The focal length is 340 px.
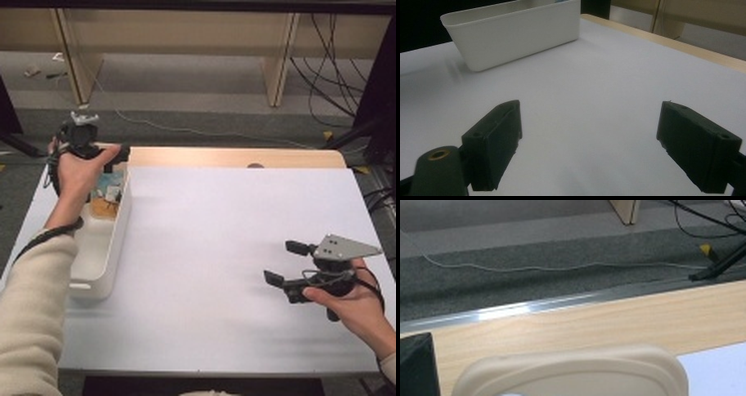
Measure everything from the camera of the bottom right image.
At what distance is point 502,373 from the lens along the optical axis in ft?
0.355

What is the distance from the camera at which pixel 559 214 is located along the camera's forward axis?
1.751m

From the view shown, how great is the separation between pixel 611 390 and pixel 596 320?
24.7 cm

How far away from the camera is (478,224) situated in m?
1.664

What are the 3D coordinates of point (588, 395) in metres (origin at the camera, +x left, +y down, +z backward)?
(-0.005, 0.033, -0.112)

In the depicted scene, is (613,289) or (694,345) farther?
(613,289)

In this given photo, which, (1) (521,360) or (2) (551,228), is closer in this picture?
(1) (521,360)

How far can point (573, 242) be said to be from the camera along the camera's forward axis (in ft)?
5.153

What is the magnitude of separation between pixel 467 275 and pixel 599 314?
3.661ft

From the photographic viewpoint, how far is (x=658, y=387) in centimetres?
11.5

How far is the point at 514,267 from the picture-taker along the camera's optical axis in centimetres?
142.8

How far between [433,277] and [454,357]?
1154 mm

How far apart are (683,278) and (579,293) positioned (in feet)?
1.479

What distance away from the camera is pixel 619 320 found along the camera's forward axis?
361 millimetres

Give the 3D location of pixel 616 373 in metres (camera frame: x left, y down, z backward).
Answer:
(-0.015, 0.025, -0.112)

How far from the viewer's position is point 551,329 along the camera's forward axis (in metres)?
0.347

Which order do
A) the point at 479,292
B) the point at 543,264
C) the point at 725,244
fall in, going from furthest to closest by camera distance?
the point at 725,244, the point at 543,264, the point at 479,292

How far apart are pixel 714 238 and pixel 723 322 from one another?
1409mm

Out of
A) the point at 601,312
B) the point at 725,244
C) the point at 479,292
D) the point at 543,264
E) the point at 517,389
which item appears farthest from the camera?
the point at 725,244

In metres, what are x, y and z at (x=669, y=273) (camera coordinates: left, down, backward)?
(-0.408, -0.101, -1.437)

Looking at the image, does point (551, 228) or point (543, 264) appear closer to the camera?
point (543, 264)

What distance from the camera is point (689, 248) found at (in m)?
1.567

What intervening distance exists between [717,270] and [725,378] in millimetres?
1179
